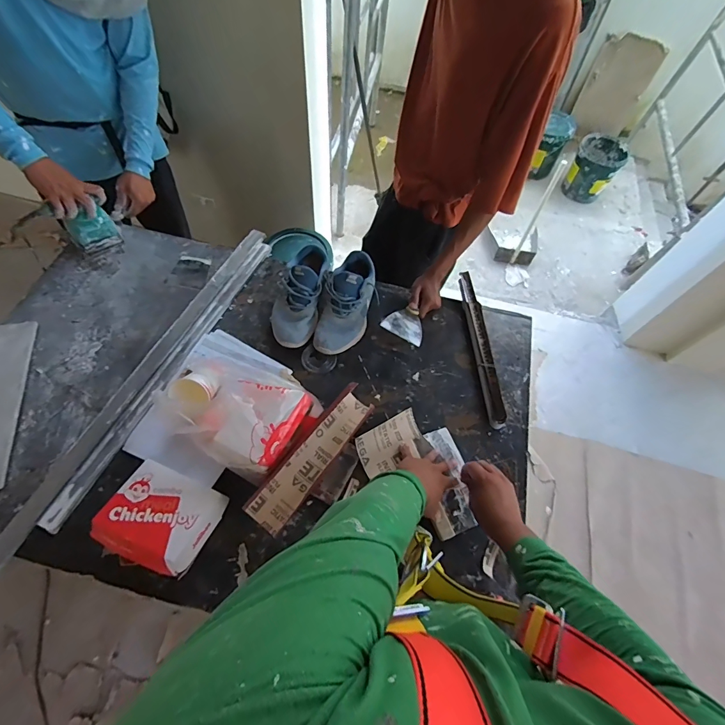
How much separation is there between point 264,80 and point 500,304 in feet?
4.580

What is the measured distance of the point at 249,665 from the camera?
0.511 ft

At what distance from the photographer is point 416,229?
110.9 centimetres

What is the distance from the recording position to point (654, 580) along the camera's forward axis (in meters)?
1.366

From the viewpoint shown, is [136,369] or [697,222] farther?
[697,222]

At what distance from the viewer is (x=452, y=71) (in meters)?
0.781

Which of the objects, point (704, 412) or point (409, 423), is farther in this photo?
point (704, 412)

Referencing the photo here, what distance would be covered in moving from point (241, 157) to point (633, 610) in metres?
2.212

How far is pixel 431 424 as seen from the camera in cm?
82.5

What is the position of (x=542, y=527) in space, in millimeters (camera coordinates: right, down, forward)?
(692, 635, 1469)

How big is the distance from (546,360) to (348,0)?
1676 mm

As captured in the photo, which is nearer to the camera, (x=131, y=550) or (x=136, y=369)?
(x=131, y=550)

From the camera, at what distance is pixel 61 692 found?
1.177 m

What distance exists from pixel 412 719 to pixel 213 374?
676 mm

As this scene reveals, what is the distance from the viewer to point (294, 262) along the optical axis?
0.898 metres

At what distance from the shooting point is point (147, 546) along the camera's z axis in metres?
0.609

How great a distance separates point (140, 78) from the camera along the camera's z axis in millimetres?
993

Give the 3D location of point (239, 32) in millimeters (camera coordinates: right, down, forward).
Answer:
(-387, -1037, 1200)

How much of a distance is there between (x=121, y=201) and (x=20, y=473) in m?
0.718

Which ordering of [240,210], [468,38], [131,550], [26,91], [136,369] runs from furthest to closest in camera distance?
[240,210] > [26,91] > [136,369] > [468,38] > [131,550]

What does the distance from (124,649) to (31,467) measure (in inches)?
35.07

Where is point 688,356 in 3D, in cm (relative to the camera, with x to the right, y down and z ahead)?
(152.5, -2.8, 178.5)

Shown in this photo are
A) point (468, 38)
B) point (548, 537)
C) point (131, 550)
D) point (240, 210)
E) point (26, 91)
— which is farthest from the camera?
point (240, 210)
